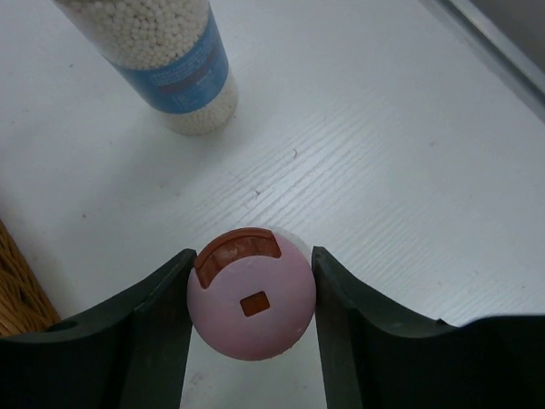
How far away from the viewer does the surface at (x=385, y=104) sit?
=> approx. 24.8 cm
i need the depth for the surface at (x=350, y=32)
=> approx. 25.9 cm
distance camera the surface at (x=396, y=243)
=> approx. 23.1 cm
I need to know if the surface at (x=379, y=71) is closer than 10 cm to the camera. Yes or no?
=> no
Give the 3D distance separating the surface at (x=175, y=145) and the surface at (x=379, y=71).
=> approx. 15.3 cm
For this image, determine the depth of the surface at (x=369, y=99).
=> approx. 24.9 cm
